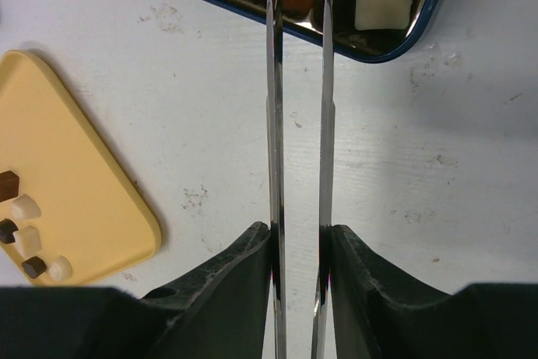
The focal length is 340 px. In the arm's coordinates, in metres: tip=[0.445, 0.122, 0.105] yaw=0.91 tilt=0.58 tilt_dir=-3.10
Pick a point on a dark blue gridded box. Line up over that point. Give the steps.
Dark blue gridded box: at (373, 46)
Where the gripper would land: (353, 159)
Error right in the picture ≈ 0.018 m
Error up in the picture ≈ 0.073 m
Picture right, in the arm's axes = (cos(yaw), sin(yaw)) = (cos(0.91), sin(0.91)) = (0.614, 0.790)
Picture up, in the arm's axes = (-sin(yaw), cos(yaw)) = (-0.790, 0.614)
Move = error right × picture right + error up × picture up = 0.018 × (0.614, 0.790) + 0.073 × (-0.790, 0.614) = (-0.047, 0.059) m
New position = tip + move = (0.445, 0.122) + (-0.047, 0.059) = (0.398, 0.181) m
Distance to move = √((-0.047)² + 0.059²) = 0.075 m
Lined up to begin with (within 0.02 m)? 0.075 ≥ 0.02, so no
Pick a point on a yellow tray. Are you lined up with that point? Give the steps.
Yellow tray: at (40, 141)
Where the gripper would land: (353, 159)
Error right in the picture ≈ -0.327 m
Error up in the picture ≈ -0.026 m, after correcting for the viewing angle (in raw pixels, the point is above the landing spot)
Picture right, in the arm's axes = (cos(yaw), sin(yaw)) = (cos(0.91), sin(0.91)) = (0.614, 0.790)
Picture up, in the arm's axes = (-sin(yaw), cos(yaw)) = (-0.790, 0.614)
Move = error right × picture right + error up × picture up = -0.327 × (0.614, 0.790) + (-0.026) × (-0.790, 0.614) = (-0.180, -0.274) m
New position = tip + move = (0.445, 0.122) + (-0.180, -0.274) = (0.265, -0.152) m
Distance to move = √((-0.180)² + (-0.274)²) = 0.328 m
Lined up (within 0.02 m)? 0.328 ≥ 0.02, so no
